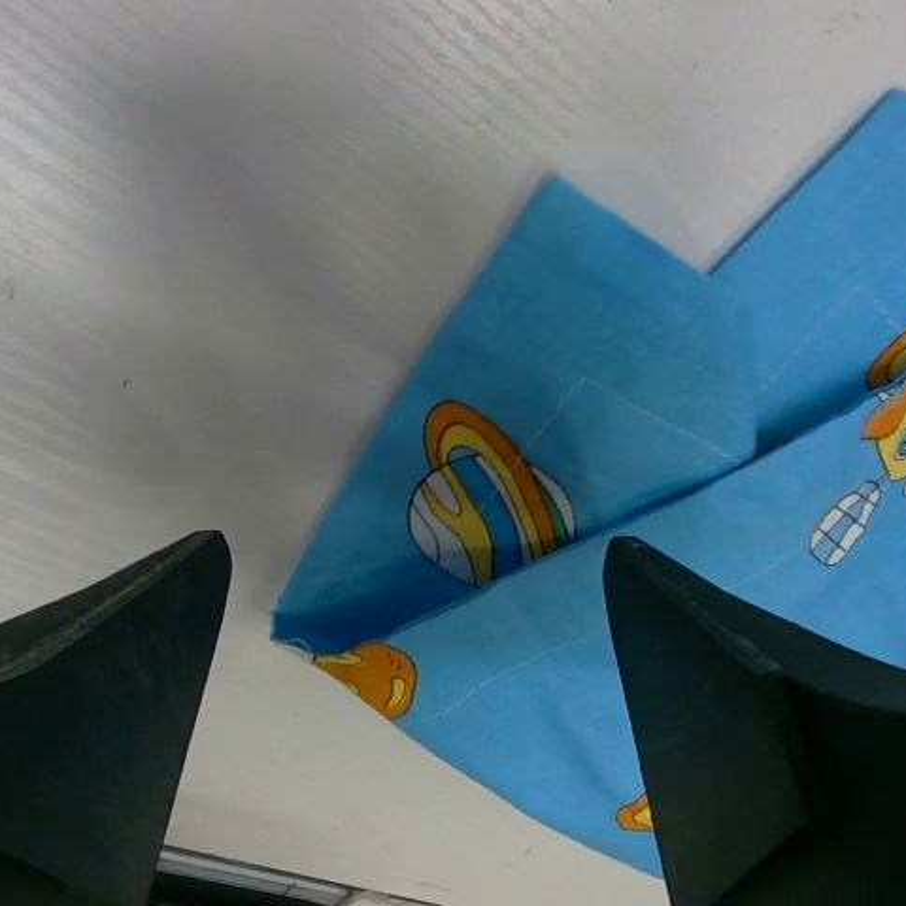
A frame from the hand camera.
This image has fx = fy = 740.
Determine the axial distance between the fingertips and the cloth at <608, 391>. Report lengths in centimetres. 3.1 centimetres
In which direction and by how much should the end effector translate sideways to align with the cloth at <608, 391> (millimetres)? Right by 41 millimetres
